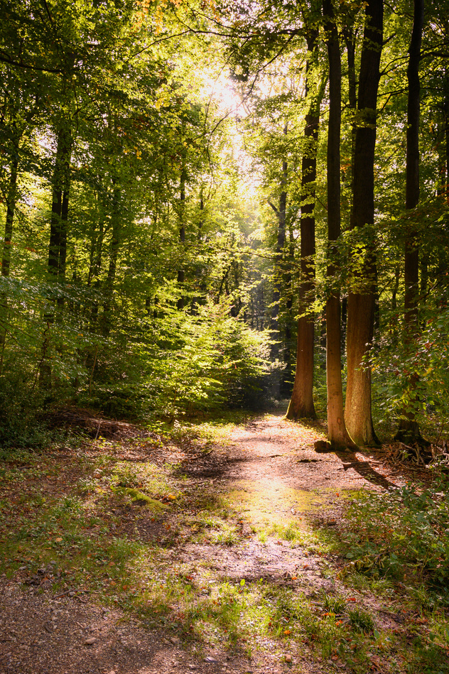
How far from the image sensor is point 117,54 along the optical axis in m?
7.52

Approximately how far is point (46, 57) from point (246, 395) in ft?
49.4

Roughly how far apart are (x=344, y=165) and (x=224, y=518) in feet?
35.4

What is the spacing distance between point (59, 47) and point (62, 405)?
7.31 metres

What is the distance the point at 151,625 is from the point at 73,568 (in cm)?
121

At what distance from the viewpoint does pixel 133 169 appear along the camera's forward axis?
8.14m

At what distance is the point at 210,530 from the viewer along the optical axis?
5.15 m

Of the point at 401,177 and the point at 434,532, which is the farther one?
the point at 401,177

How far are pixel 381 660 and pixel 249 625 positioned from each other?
109 cm

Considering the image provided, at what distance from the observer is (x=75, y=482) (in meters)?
6.12

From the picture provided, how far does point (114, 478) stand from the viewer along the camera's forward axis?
663 centimetres

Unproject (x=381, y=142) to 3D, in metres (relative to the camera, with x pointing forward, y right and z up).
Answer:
(13.41, 5.42, 6.72)

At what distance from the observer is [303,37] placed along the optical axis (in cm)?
1026

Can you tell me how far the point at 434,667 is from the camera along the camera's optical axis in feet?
8.88

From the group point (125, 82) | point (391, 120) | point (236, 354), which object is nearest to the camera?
point (125, 82)

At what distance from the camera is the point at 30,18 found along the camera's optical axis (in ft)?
24.5

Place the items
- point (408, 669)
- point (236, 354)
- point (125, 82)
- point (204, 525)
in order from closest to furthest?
point (408, 669)
point (204, 525)
point (125, 82)
point (236, 354)

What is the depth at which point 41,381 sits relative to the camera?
28.0ft

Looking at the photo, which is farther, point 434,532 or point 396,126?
point 396,126

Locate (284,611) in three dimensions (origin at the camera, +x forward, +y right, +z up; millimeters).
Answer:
(3414, 569, -2613)

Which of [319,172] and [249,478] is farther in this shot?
[319,172]

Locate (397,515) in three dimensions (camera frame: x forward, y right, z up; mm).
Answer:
(4835, 2275, -2358)

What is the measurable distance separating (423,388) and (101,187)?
7.31 meters
